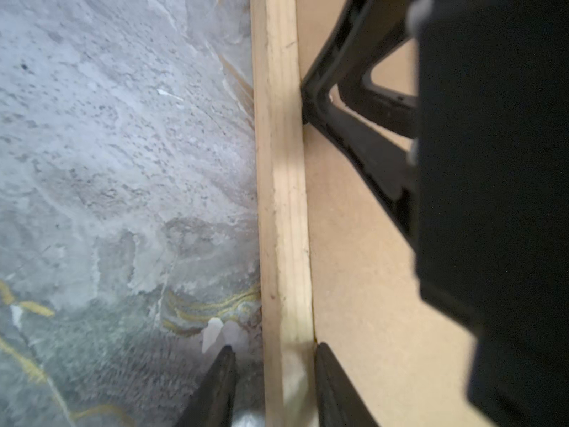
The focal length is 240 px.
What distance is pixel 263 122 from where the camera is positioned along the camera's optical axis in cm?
10.2

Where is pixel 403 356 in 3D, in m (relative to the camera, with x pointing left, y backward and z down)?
(-0.062, -0.128, 0.071)

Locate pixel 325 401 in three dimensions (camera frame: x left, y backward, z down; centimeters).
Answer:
(-1.2, -7.3, 5.4)

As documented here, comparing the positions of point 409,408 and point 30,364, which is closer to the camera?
point 30,364

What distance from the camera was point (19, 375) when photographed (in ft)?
0.23

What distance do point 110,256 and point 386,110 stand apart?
115 millimetres

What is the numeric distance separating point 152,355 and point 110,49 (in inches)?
4.36

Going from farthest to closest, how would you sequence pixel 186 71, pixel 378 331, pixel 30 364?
pixel 378 331 > pixel 186 71 > pixel 30 364

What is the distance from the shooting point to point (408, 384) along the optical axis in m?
0.13

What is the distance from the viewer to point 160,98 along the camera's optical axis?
0.318 ft

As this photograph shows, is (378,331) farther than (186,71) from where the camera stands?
Yes

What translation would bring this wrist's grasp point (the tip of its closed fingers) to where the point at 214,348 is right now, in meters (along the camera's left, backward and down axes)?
(0.023, -0.002, -0.002)

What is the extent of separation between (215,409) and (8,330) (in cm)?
7.1

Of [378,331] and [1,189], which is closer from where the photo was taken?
[1,189]

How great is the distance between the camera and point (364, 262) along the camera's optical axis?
12.4cm

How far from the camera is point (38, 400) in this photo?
71 millimetres

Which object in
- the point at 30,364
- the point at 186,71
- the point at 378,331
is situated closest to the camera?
the point at 30,364

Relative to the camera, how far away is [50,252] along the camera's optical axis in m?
0.08

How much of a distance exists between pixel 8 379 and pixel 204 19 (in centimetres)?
14.5

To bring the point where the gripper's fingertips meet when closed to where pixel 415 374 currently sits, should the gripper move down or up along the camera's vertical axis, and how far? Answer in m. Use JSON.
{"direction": "down", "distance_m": 0.028}

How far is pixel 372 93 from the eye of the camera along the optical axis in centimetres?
9.7

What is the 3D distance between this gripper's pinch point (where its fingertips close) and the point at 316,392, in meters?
0.02

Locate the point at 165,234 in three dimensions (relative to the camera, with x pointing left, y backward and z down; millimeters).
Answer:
(47, -92, 8)

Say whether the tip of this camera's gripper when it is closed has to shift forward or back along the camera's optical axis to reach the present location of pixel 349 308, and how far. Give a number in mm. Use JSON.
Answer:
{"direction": "forward", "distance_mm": 25}

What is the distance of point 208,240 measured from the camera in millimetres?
99

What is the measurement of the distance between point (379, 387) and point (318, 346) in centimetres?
5.9

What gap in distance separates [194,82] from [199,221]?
56 millimetres
